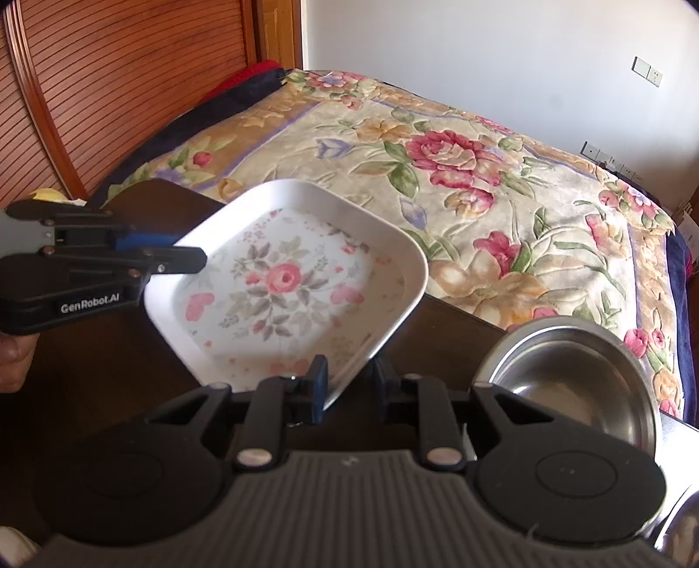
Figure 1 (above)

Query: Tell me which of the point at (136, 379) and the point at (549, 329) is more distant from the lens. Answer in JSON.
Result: {"result": "point at (136, 379)"}
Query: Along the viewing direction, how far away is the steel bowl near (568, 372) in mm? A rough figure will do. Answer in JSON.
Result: {"result_mm": 147}
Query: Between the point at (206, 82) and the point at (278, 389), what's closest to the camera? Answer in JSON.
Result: {"result": "point at (278, 389)"}
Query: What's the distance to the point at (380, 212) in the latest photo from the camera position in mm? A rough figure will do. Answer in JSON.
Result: {"result_mm": 637}
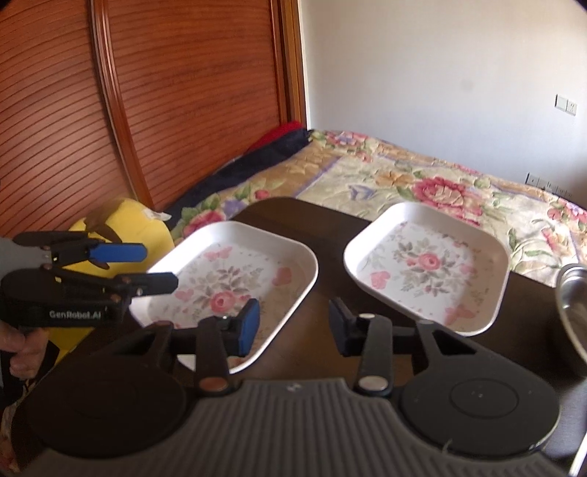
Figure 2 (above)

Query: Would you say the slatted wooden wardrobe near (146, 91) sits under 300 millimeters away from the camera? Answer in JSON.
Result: {"result": false}
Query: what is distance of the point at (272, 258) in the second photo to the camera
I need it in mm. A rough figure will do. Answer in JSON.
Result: {"result_mm": 265}
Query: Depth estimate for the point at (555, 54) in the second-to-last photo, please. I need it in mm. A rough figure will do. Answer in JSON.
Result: {"result_mm": 1006}
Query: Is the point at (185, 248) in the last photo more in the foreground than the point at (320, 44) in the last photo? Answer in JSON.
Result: {"result": true}
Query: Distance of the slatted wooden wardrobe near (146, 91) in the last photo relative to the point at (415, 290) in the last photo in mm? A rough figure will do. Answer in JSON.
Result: {"result_mm": 762}
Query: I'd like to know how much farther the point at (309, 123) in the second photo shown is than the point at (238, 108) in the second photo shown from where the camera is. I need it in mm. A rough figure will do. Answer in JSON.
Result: {"result_mm": 1210}
